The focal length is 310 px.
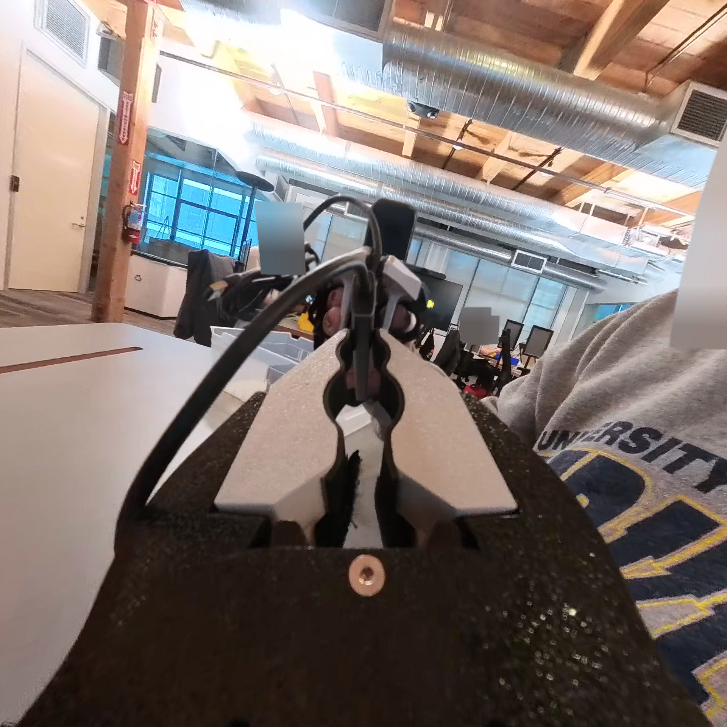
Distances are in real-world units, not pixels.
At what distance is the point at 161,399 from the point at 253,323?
1.494 feet

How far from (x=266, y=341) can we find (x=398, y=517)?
472 millimetres

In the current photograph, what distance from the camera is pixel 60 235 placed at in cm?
377.8

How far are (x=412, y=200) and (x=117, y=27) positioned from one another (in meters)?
4.054

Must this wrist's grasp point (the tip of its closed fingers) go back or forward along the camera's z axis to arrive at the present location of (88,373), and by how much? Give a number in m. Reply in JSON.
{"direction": "forward", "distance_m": 0.299}

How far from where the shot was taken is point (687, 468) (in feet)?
0.597

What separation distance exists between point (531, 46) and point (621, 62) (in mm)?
759

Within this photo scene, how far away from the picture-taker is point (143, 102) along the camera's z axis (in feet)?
9.341

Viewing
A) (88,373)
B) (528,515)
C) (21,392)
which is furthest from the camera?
(88,373)

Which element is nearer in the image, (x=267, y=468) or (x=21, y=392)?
(x=267, y=468)

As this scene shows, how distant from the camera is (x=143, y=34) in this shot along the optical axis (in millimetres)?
2671

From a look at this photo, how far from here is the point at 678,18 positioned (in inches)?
85.72

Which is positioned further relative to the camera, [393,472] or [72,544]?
[72,544]

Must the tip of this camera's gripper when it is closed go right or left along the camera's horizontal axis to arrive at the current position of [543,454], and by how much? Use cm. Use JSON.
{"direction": "right", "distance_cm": 17.2}

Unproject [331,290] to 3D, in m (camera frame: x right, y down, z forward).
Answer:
(-0.024, -0.055, 0.228)

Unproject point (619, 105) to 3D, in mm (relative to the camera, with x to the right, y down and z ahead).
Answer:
(1784, -1802, 2127)

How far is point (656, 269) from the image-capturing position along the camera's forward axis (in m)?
4.973

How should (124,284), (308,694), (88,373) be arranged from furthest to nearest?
(124,284) > (88,373) > (308,694)

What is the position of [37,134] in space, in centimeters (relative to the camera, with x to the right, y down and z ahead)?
(-346.9, -243.3, 324.7)

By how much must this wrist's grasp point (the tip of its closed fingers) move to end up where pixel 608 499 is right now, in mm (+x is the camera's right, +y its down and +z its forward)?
(162, 105, 50)

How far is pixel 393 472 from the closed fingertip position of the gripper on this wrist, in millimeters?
91

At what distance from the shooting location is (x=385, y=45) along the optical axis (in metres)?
2.082

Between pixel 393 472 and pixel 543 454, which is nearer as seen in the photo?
pixel 393 472

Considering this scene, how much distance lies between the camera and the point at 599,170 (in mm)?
3862

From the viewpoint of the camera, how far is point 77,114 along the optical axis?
11.693 ft

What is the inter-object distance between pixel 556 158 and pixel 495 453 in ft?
17.505

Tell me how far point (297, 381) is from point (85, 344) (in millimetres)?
674
